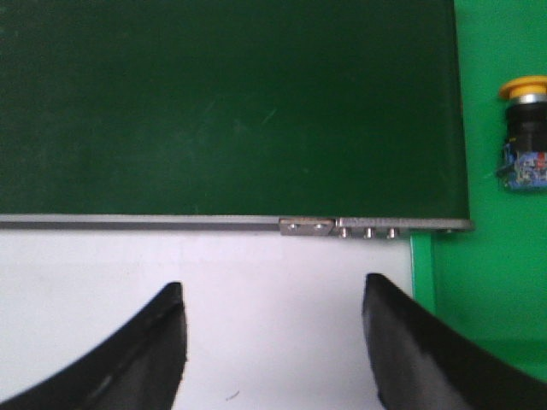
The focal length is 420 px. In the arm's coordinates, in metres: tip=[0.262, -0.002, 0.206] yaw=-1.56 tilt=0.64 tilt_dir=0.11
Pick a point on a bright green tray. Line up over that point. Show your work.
Bright green tray: pixel (492, 290)
Where the gripper would land: (296, 312)
Error right in the image ≈ 0.126 m
Error up in the image ≈ 0.011 m
Image right, in the arm's axes = (cos(yaw), sin(yaw)) = (cos(-1.56), sin(-1.56)) = (0.011, -1.000)
Image up, in the arm's axes = (-sin(yaw), cos(yaw)) = (1.000, 0.011)
Move = error right * image right + error up * image up = 0.126 * (0.011, -1.000) + 0.011 * (1.000, 0.011) = (0.012, -0.126) m
Target = tip + move = (0.262, -0.002) + (0.012, -0.126) = (0.274, -0.128) m
Length of the move = sqrt(0.012^2 + (-0.126)^2) = 0.127 m
Lined up before the move (within 0.02 m)? 0.127 >= 0.02, so no
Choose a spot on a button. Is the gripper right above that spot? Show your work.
Button: pixel (521, 136)
Where the gripper would land: (296, 312)
Error right in the image ≈ 0.155 m
Error up in the image ≈ 0.110 m
Image right, in the arm's axes = (cos(yaw), sin(yaw)) = (cos(-1.56), sin(-1.56)) = (0.011, -1.000)
Image up, in the arm's axes = (-sin(yaw), cos(yaw)) = (1.000, 0.011)
Move = error right * image right + error up * image up = 0.155 * (0.011, -1.000) + 0.110 * (1.000, 0.011) = (0.112, -0.154) m
Target = tip + move = (0.262, -0.002) + (0.112, -0.154) = (0.374, -0.156) m
Length of the move = sqrt(0.112^2 + (-0.154)^2) = 0.190 m
Lined up (within 0.02 m)? 0.190 >= 0.02, so no
